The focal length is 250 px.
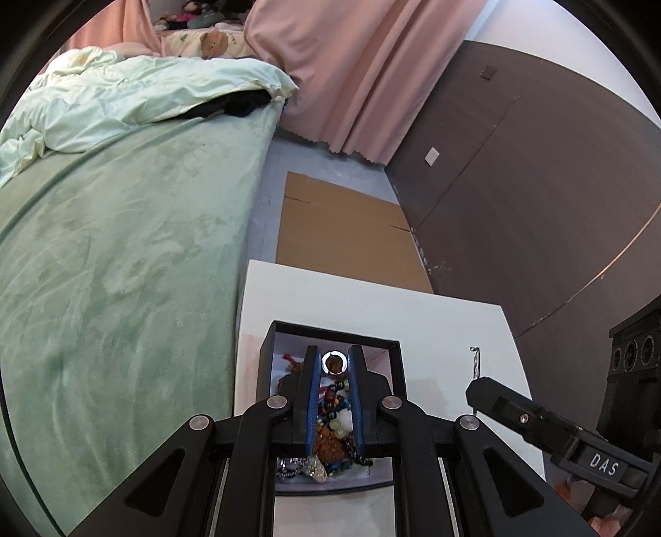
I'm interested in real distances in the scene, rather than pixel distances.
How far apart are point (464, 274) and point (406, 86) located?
1.118m

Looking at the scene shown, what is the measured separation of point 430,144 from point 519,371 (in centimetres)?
129.2

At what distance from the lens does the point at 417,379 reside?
256 mm

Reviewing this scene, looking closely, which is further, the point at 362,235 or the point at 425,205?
the point at 425,205

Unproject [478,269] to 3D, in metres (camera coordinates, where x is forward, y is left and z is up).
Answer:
(0.848, -0.550, 0.066)

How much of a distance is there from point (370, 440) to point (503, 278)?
0.885 meters

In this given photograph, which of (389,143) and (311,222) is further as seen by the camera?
(389,143)

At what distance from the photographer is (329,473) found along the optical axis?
0.151 meters

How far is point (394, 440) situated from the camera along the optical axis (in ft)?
0.220

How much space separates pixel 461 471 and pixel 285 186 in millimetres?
1212

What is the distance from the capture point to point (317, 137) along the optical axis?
1385 mm

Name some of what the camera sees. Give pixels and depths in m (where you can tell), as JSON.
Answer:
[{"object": "black box", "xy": [393, 355], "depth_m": 0.196}, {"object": "small silver ring", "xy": [334, 362]}, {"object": "beads", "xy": [330, 413], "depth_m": 0.166}]

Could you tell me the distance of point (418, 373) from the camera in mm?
261

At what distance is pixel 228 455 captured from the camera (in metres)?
0.065

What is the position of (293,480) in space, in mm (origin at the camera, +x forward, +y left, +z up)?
(145, 28, -140)

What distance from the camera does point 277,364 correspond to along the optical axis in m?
0.205

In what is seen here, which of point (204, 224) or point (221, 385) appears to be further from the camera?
point (204, 224)

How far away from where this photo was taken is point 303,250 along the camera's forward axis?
3.032 ft
